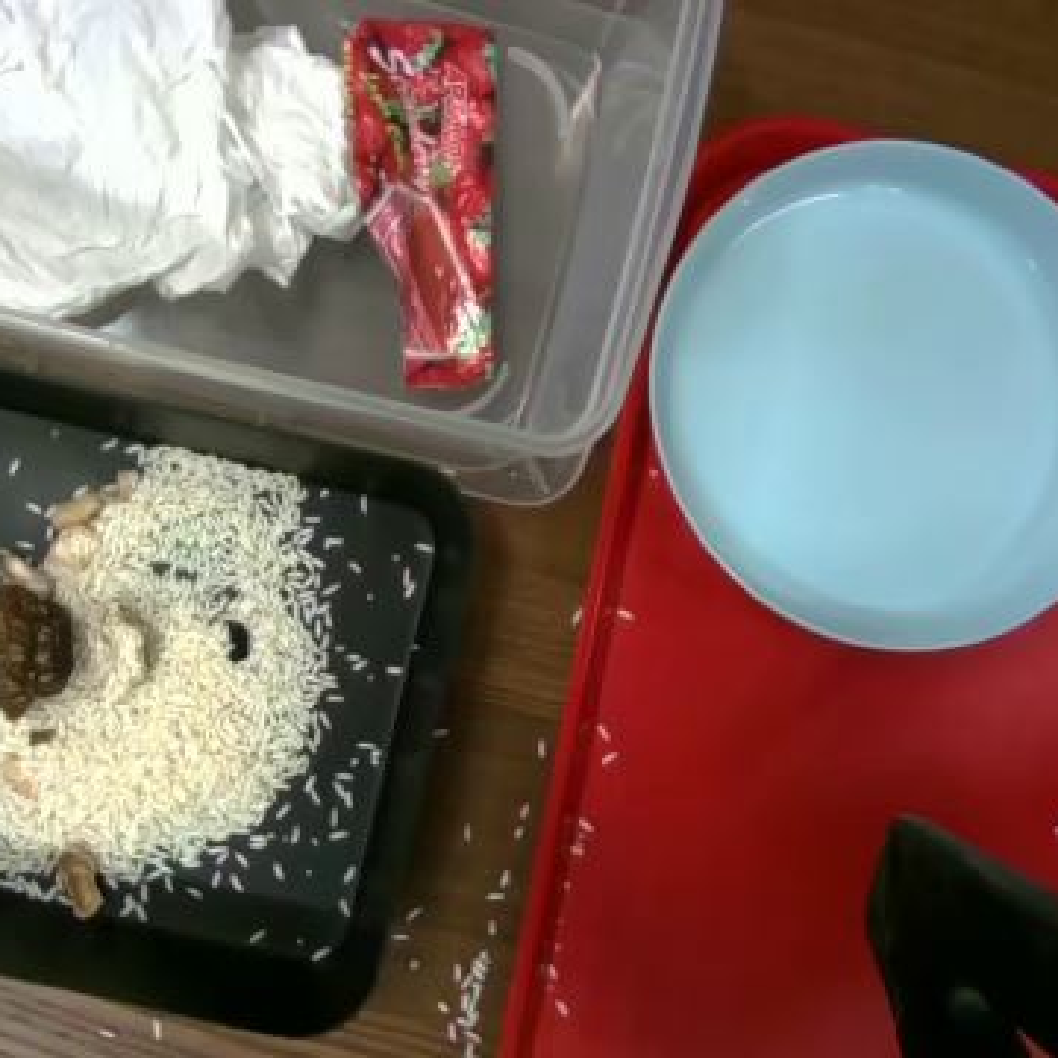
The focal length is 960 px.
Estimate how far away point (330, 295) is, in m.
0.349
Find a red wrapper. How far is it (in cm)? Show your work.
Pixel: (418, 63)
Edge pixels: (362, 202), (492, 202)
Apparent size = 492 − 362 = 130 px
True size ≈ 4.6 cm
Distance from the camera = focal length × true size ÷ apparent size = 960 × 4.6 ÷ 130 = 34.0 cm
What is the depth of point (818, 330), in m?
0.357
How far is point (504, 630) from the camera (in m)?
0.349
